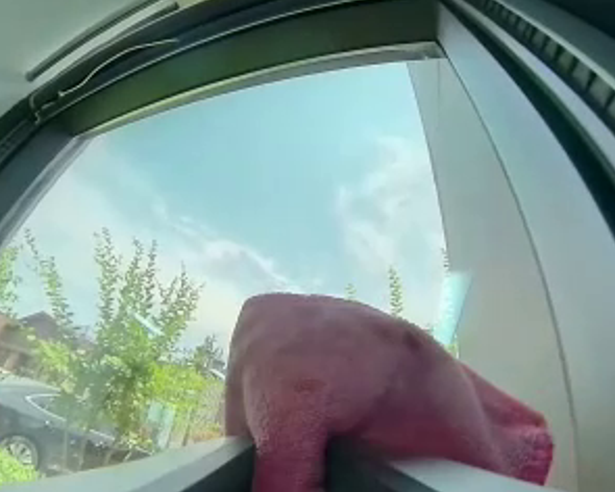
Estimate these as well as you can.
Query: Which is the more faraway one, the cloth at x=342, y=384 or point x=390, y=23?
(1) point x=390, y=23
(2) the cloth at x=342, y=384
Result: 1
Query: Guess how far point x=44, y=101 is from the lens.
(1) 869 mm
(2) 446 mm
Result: 2
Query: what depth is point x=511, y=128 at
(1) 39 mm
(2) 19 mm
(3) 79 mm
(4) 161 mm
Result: 4
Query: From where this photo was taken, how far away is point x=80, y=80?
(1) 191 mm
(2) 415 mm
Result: 2
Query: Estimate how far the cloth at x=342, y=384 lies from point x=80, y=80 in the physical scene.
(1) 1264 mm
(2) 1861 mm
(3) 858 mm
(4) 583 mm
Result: 4
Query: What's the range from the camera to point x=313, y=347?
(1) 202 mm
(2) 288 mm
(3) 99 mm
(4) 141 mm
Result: 3
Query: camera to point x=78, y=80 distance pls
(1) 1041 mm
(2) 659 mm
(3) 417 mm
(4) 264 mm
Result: 3
